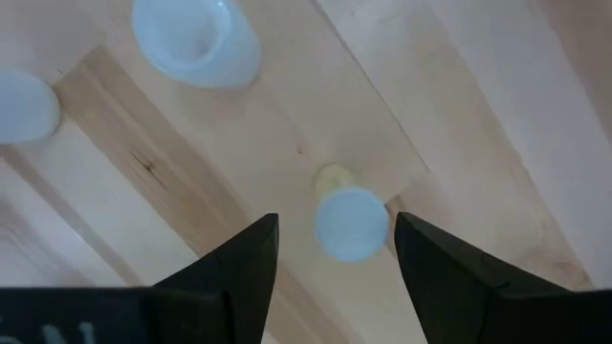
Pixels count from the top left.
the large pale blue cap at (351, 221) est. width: 2.6 centimetres
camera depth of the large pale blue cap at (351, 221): 11.2 centimetres
